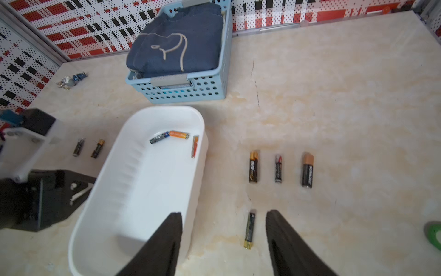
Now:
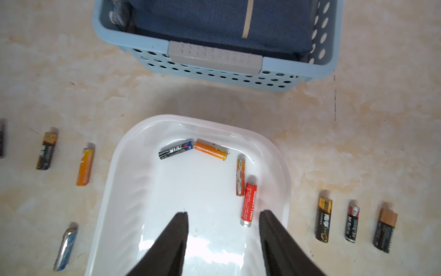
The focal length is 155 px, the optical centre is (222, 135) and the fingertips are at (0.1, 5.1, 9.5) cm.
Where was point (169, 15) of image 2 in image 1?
[153, 70]
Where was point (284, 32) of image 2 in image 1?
[198, 63]
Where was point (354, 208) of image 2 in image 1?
[277, 156]
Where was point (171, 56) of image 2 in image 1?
[151, 82]
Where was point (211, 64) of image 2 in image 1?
[167, 82]
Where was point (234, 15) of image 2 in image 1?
[176, 62]
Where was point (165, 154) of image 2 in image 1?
[153, 140]
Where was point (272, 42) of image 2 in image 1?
[194, 69]
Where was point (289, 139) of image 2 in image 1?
[228, 123]
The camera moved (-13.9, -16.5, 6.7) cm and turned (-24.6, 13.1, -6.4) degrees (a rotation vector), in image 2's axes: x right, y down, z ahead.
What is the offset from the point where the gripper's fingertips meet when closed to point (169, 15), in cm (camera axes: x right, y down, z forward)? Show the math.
Same point in image 1: (153, 70)
Lens distortion: small
Without the rotation = (153, 70) rotated by (24.6, -13.1, 6.4) degrees = (79, -76)
Disparity in y = -76 - 15 = -91 px
Pixels from centre = -76 - 135 = -211 px
Depth = (focal length × move down - pixels from centre × move ahead) / disparity = (155 × (-16.5) - (-211) × 6.7) / (-91) = (-2557.5 - (-1413.7)) / (-91) = -1143.8 / (-91) = 12.6 cm
Right of the camera ≈ -4.3 cm
Down from the camera ≈ -9.2 cm
From the fingertips = (right, down, depth) - fingertips = (-4.3, -9.2, 12.6) - (0.1, 5.1, 9.5) = (-4.4, -14.3, 3.1) cm
Would closing now pinch that exact spot? no
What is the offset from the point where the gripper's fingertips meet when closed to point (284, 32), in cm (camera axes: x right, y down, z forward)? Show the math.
Same point in image 1: (198, 63)
Lens distortion: small
Without the rotation = (198, 63) rotated by (24.6, -13.1, 6.4) degrees = (158, -65)
Disparity in x = 158 - 284 = -126 px
Pixels from centre = 158 - 222 = -64 px
Depth = (focal length × move right - pixels from centre × move ahead) / disparity = (155 × (-13.9) - (-64) × 6.7) / (-126) = (-2154.5 - (-428.8)) / (-126) = -1725.7 / (-126) = 13.7 cm
Right of the camera ≈ 5.5 cm
Down from the camera ≈ -8.5 cm
From the fingertips = (right, down, depth) - fingertips = (5.5, -8.5, 13.7) - (0.1, 5.1, 9.5) = (5.4, -13.6, 4.2) cm
Would closing now pinch that exact spot? no
